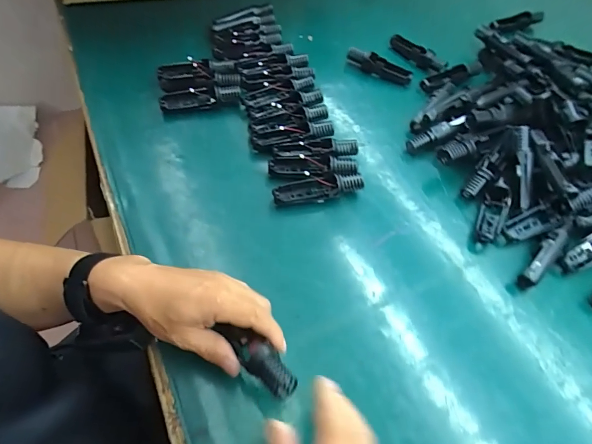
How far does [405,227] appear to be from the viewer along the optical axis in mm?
493

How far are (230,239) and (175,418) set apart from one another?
20.5cm

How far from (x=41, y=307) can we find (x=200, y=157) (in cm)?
28.0

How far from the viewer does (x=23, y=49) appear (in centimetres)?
129.9

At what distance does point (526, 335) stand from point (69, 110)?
1.67 metres

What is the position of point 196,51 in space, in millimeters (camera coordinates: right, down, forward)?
(-169, -292, 639)

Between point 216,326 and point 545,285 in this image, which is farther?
point 545,285

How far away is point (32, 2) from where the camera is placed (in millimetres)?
1155

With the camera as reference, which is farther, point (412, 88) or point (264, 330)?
point (412, 88)

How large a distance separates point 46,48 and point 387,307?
147.7cm

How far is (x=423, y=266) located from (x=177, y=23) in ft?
2.01

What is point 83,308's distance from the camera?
0.35 metres

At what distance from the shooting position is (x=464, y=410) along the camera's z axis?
0.38 meters

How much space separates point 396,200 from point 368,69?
0.30m

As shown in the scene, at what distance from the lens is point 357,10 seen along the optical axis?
1016 mm

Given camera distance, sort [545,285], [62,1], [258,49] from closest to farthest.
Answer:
[545,285] < [258,49] < [62,1]

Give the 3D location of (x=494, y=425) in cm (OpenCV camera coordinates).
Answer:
(19.7, 20.3, 37.2)

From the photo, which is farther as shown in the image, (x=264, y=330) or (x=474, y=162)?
(x=474, y=162)

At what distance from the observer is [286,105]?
0.58 meters

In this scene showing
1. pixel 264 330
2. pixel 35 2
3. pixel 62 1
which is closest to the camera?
pixel 264 330

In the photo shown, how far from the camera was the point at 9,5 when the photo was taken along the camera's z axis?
3.841 ft

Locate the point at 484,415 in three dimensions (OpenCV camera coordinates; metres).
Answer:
(0.190, 0.195, 0.376)

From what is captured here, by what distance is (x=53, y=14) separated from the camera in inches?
46.60
